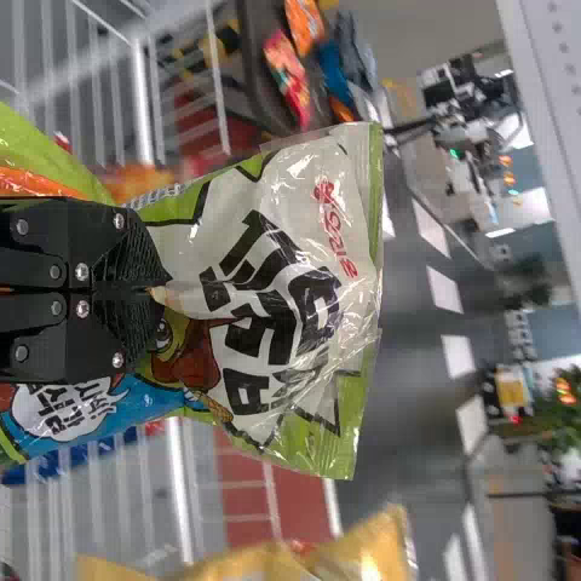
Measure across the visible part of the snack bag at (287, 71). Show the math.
Actual size: about 23.1 cm
Endpoints: (271, 36), (310, 119)
Apparent size = sqrt((310 - 271)^2 + (119 - 36)^2) = 92 px
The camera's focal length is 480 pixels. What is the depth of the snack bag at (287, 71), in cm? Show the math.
Distance = focal length * actual size / apparent size = 480 * 23.1 / 92 = 120.5 cm
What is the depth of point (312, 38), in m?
1.478
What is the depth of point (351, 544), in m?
0.329
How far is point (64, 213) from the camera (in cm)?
12.4
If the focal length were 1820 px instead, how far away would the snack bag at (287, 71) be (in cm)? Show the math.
Distance = focal length * actual size / apparent size = 1820 * 23.1 / 92 = 457.0 cm
